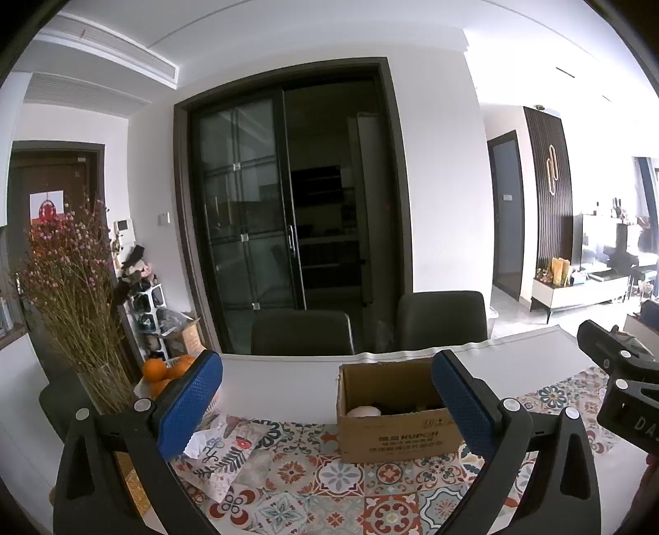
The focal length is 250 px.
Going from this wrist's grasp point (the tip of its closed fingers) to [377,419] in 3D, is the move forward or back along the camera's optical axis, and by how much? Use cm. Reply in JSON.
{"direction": "forward", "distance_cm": 21.3}

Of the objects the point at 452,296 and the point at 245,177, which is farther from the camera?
the point at 245,177

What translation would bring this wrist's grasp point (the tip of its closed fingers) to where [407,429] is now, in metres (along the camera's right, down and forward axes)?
(0.131, 0.210, 0.216)

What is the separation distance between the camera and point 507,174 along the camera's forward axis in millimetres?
2555

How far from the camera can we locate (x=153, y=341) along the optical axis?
1.624m

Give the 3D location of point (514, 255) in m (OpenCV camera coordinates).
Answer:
(2.526, -0.326, 2.724)

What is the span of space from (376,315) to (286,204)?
1017mm

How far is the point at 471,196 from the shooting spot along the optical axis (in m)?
1.355

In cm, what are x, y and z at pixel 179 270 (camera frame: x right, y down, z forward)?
(-111.7, -7.1, 169.1)

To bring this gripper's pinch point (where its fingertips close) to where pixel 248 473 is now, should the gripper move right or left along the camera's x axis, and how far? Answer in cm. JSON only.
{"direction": "left", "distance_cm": 15.4}

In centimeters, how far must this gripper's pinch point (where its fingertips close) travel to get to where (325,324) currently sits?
72.8

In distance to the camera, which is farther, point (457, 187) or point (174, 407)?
point (457, 187)

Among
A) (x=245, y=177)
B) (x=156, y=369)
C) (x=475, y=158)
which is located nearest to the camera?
(x=156, y=369)

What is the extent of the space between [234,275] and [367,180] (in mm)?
1168

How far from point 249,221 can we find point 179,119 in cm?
101.2

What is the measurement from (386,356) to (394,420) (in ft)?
1.395

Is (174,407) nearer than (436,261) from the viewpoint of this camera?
Yes

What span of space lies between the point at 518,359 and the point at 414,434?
0.502m

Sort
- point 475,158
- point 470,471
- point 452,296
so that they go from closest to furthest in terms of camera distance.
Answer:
1. point 470,471
2. point 452,296
3. point 475,158

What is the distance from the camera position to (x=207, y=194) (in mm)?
1634

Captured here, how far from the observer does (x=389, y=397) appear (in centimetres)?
50.1

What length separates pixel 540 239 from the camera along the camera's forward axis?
2.018 m

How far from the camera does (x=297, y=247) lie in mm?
1667

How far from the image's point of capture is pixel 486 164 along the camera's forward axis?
1.284 metres

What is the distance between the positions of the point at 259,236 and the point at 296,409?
134.0 cm

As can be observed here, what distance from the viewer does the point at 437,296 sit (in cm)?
92.4

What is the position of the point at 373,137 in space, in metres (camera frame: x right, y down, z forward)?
(0.319, -0.977, 1.522)
